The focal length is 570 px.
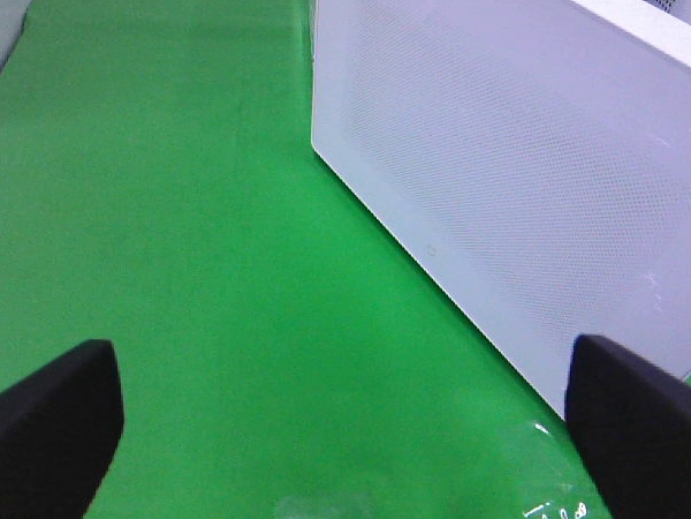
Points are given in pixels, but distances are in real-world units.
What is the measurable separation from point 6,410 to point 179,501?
0.929 ft

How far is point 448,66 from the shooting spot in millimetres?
331

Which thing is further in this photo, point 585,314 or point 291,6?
point 291,6

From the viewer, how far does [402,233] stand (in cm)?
45.3

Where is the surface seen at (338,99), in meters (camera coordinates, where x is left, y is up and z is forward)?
(0.006, 0.129, 0.452)

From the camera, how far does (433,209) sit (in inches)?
15.81

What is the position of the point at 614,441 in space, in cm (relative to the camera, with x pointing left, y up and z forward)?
(-4.9, -3.3, 10.6)

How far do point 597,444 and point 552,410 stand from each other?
29.2 centimetres

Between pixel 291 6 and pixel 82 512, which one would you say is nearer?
pixel 82 512

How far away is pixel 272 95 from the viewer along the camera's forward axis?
0.594m

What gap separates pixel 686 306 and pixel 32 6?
776 mm

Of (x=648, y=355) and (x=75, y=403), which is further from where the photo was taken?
(x=648, y=355)

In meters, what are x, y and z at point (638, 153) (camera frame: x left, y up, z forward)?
(-0.129, 0.047, 0.251)

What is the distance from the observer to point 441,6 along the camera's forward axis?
316 mm

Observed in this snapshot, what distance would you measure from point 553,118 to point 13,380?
0.374m

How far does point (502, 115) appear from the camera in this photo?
0.311 meters

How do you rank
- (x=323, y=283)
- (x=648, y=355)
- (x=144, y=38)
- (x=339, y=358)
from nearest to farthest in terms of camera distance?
(x=648, y=355) → (x=339, y=358) → (x=323, y=283) → (x=144, y=38)

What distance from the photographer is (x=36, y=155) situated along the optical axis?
0.530 metres

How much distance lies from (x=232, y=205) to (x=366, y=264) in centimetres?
13.2

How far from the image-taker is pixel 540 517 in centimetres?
34.0

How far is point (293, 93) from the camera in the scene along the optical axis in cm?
59.6

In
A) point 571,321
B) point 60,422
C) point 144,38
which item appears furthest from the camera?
point 144,38

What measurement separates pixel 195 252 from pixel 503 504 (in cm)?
28.6
